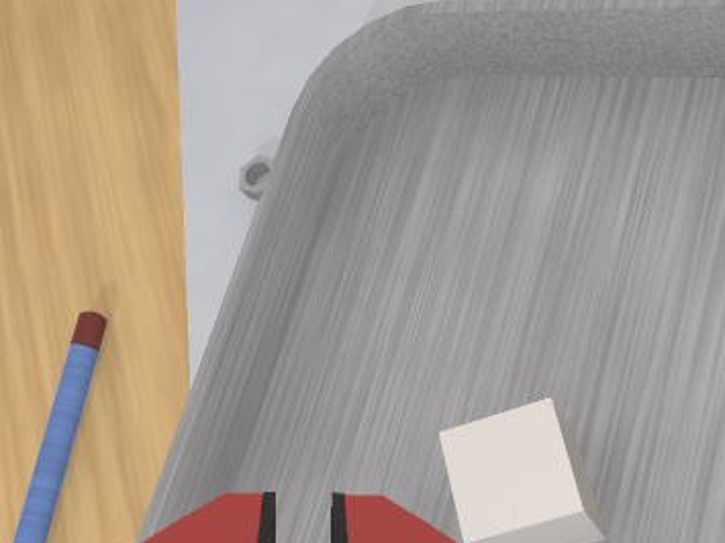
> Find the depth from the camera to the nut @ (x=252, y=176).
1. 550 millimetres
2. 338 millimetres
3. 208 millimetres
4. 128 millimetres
2
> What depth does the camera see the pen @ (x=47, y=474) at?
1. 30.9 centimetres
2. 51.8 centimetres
1
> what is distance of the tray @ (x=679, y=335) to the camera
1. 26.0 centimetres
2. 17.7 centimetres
1
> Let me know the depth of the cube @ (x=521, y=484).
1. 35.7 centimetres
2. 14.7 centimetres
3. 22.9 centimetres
3
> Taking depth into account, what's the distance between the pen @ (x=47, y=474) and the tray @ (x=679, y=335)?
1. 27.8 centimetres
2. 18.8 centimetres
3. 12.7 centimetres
2
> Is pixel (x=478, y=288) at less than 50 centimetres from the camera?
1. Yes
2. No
1
